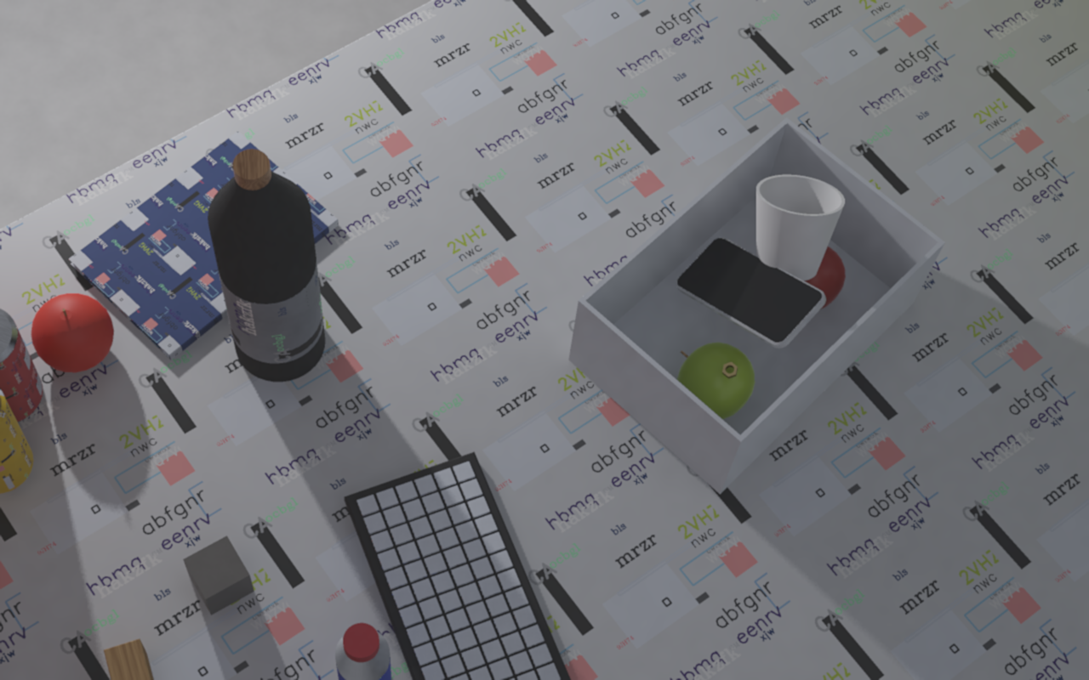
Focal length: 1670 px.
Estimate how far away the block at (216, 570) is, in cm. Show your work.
Real size ≈ 5.6 cm
Endpoints: (204, 548), (234, 601)
Apparent size = √((234 - 204)² + (601 - 548)²) = 61 px
Distance from the camera = focal length · real size / apparent size = 1670 · 5.6 / 61 = 153.3 cm
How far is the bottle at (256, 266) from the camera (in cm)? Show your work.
Real size ≈ 8.5 cm
Endpoints: (218, 272), (316, 258)
Apparent size = √((316 - 218)² + (272 - 258)²) = 99 px
Distance from the camera = focal length · real size / apparent size = 1670 · 8.5 / 99 = 143.4 cm
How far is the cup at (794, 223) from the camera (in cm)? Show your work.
Real size ≈ 7.5 cm
Endpoints: (756, 208), (830, 237)
Apparent size = √((830 - 756)² + (237 - 208)²) = 79 px
Distance from the camera = focal length · real size / apparent size = 1670 · 7.5 / 79 = 158.5 cm
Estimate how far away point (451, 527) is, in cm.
154.6
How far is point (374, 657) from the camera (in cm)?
139.0
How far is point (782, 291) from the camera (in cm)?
157.3
